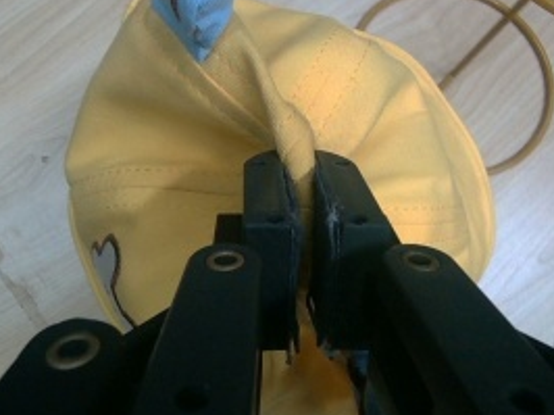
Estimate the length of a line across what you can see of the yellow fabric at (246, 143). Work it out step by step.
True span ≈ 14.1 cm
Opposite edges: (66, 168), (454, 115)
Span in pixels = √((454 - 66)² + (168 - 115)²) = 392 px
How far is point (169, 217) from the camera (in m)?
0.13
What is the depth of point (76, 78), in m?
0.33
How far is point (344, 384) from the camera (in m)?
0.09
